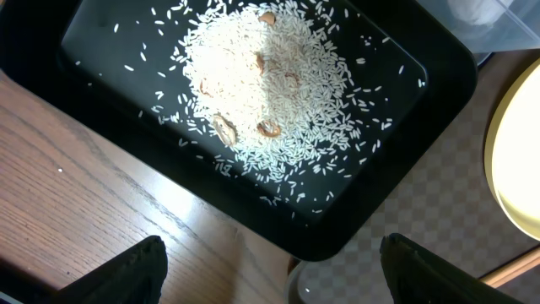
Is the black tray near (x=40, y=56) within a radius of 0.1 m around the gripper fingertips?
No.
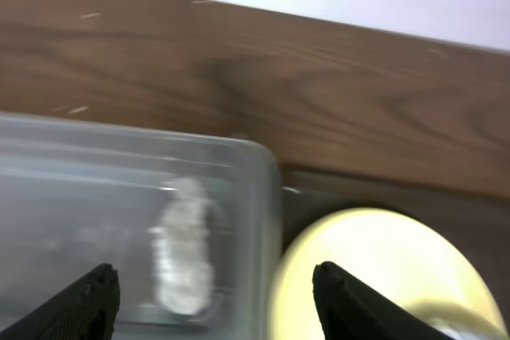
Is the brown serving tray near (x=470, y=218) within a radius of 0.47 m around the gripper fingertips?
Yes.
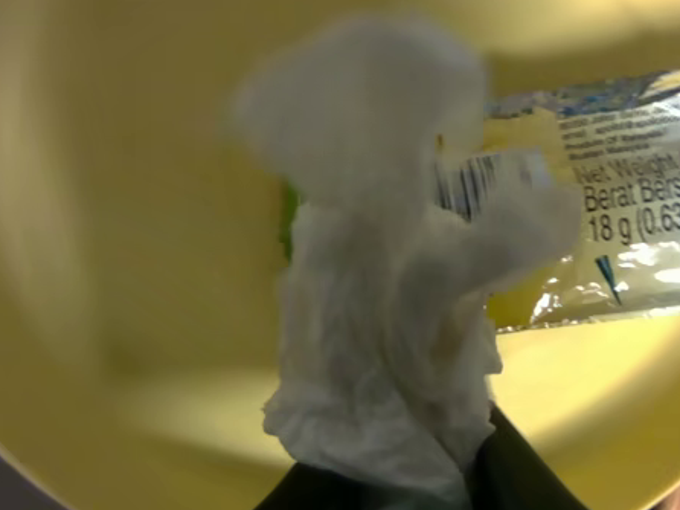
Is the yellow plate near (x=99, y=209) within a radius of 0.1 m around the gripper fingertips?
Yes.
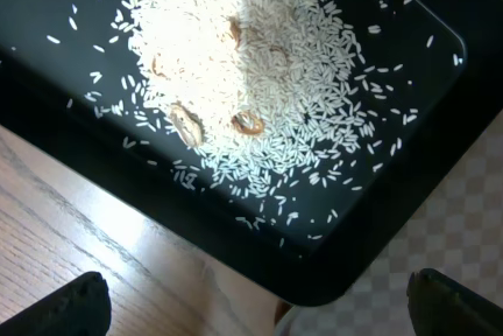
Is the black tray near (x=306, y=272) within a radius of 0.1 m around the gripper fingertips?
No.
